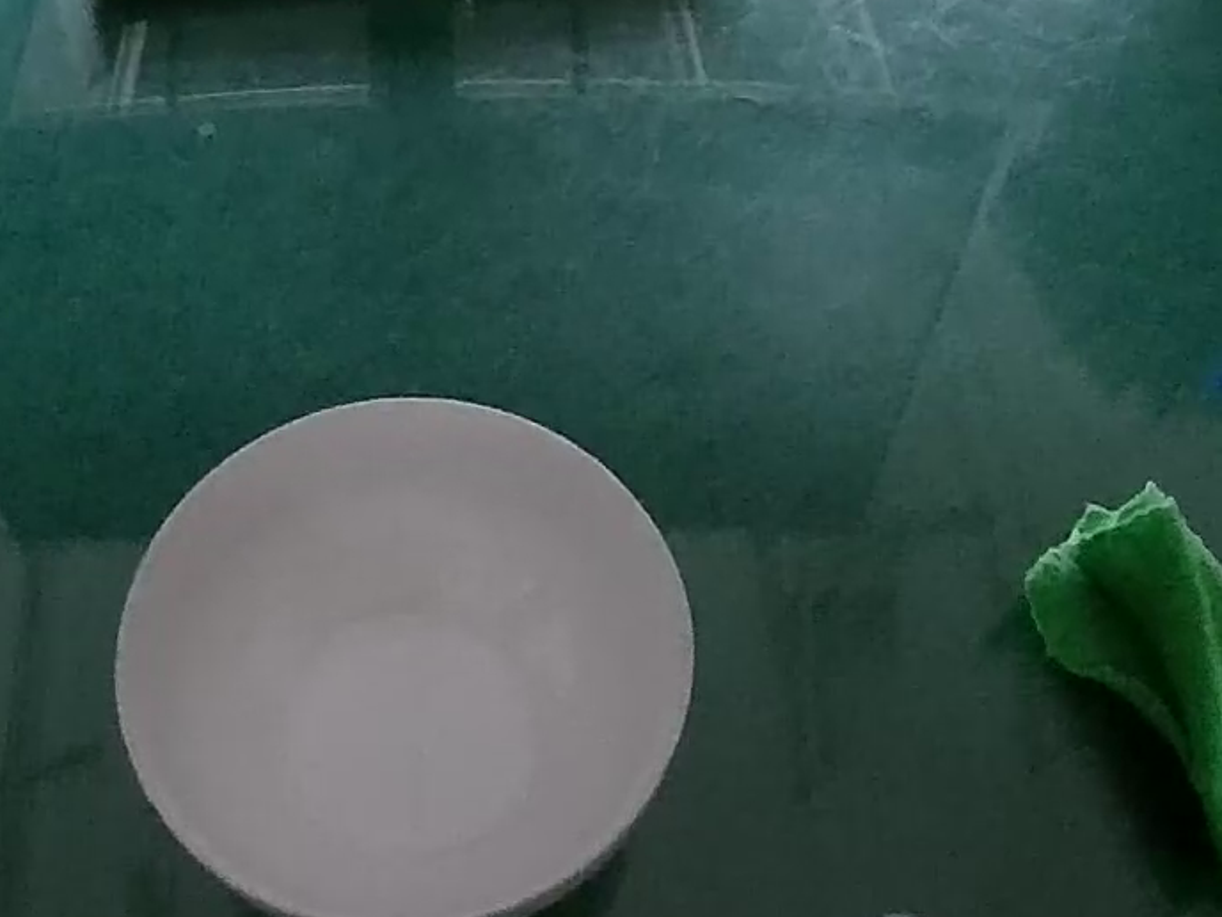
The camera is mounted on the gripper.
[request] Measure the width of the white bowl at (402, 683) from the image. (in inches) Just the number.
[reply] 4.2
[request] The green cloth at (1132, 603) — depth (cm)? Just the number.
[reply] 28.1
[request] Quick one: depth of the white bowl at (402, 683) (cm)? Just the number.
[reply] 25.5
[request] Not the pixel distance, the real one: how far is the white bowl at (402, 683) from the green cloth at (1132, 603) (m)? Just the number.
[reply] 0.174
